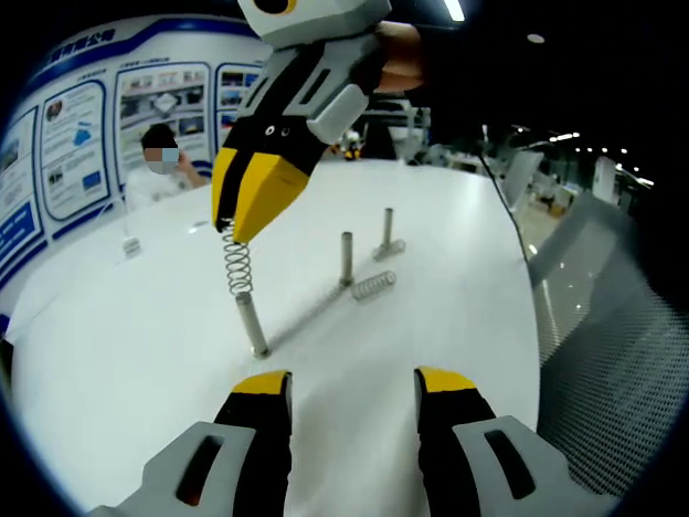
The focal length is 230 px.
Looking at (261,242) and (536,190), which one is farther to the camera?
(536,190)

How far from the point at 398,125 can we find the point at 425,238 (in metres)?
2.431

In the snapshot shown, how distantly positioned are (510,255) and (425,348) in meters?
0.262

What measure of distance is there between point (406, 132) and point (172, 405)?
2.777 metres

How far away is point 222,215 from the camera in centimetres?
11.8

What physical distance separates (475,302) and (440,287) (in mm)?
44

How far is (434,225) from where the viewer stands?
1.379ft

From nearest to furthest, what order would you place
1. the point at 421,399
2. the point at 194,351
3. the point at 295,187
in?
the point at 421,399 → the point at 295,187 → the point at 194,351

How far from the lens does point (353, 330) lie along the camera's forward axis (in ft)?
0.639

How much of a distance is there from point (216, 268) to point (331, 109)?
0.871 ft

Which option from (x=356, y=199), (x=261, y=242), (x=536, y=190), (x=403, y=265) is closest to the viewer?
(x=403, y=265)

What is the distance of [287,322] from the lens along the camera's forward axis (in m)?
0.204

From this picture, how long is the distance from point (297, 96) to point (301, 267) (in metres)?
0.215

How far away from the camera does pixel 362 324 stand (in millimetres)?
203

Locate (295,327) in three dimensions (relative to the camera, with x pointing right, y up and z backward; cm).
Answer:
(-4.4, -6.1, -19.8)

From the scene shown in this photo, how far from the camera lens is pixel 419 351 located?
17.2 centimetres

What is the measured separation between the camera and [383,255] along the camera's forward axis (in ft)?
1.010

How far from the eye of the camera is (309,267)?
0.941 feet

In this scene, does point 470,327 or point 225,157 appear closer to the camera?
point 225,157

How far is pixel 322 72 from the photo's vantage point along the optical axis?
0.299 ft

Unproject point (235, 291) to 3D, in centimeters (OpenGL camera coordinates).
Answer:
(-12.2, -3.6, -24.1)

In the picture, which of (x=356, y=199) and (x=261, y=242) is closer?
(x=261, y=242)

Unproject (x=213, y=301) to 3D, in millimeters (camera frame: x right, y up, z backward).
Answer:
(-143, -46, -224)
